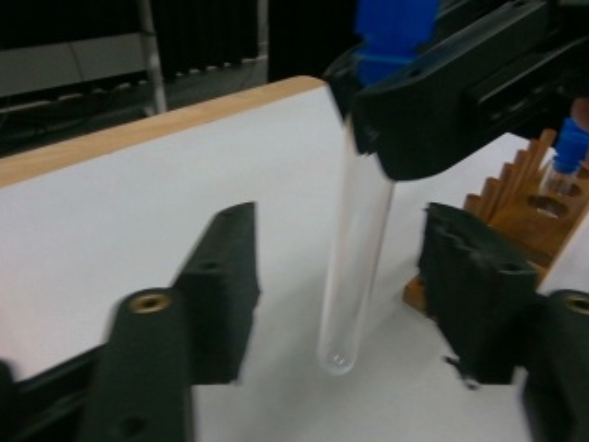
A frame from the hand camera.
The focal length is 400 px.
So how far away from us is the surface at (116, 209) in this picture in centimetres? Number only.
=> 34.5
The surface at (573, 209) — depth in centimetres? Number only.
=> 22.6
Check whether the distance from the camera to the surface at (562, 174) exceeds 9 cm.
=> yes
